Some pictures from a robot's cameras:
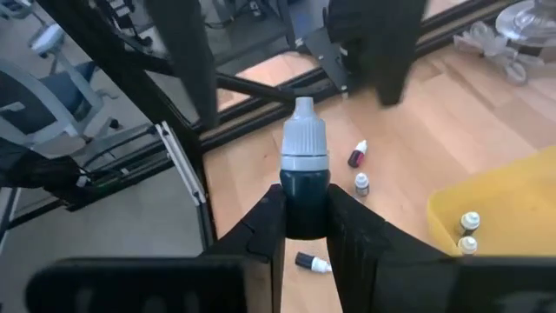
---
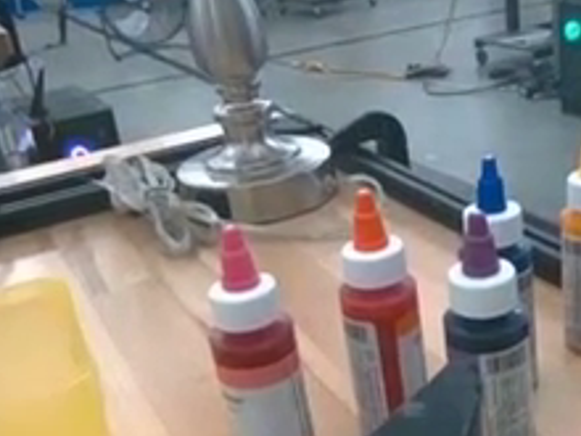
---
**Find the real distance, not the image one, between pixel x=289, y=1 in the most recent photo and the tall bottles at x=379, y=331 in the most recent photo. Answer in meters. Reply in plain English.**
Looks like 5.376 metres.

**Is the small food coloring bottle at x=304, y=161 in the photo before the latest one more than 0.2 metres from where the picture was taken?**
no

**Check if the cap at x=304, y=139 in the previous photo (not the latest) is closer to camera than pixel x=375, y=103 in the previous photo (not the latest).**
yes

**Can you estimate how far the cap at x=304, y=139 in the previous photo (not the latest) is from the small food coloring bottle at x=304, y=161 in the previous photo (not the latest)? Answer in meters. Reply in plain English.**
About 0.007 metres, straight-line.

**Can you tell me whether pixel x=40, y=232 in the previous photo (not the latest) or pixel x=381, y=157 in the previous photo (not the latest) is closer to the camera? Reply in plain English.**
Pixel x=381, y=157 in the previous photo (not the latest) is the nearer one.

